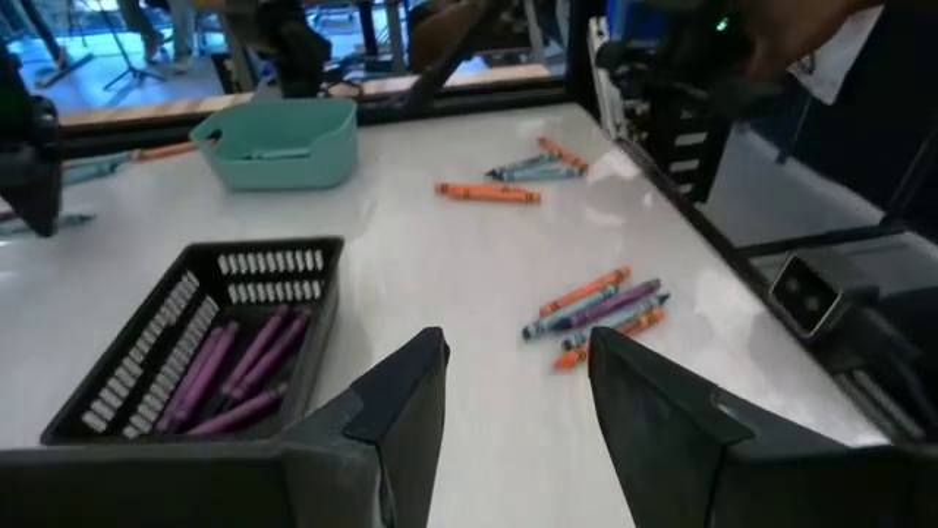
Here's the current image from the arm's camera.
Getting the orange wax crayon at <623, 272> to the purple crayon at <261, 404> means moving it which way on screen, right or left? left
Is the black basket at <229, 280> currently to the left of your hand? Return a boolean. true
Which way, up or down in the image, would the purple crayon at <261, 404> have to slide to end up at the black basket at <229, 280>? up
Considering only the image's vertical axis, to reach the purple crayon at <261, 404>, which way does the orange wax crayon at <623, 272> need to move? down
